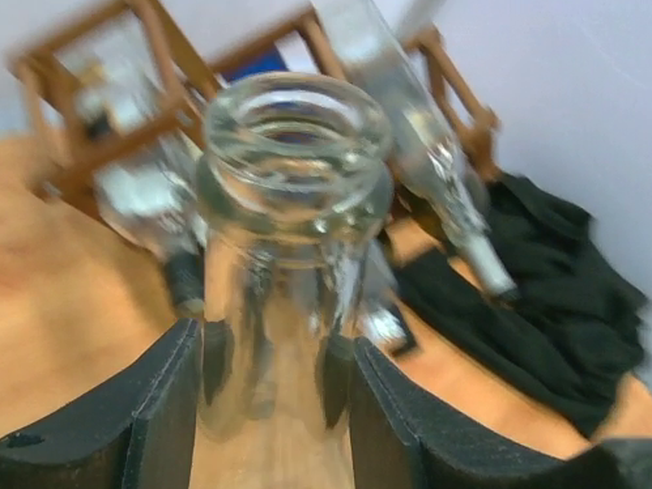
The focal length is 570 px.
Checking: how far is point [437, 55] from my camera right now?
I'd estimate 57.1 centimeters.
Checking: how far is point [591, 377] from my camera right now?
I'd estimate 70.0 centimeters.
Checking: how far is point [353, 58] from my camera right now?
I'd estimate 56.4 centimeters.
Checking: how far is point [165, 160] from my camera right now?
I'd estimate 41.0 centimeters.
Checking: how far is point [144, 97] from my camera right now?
I'd estimate 43.2 centimeters.
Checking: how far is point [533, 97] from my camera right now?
I'd estimate 88.1 centimeters.
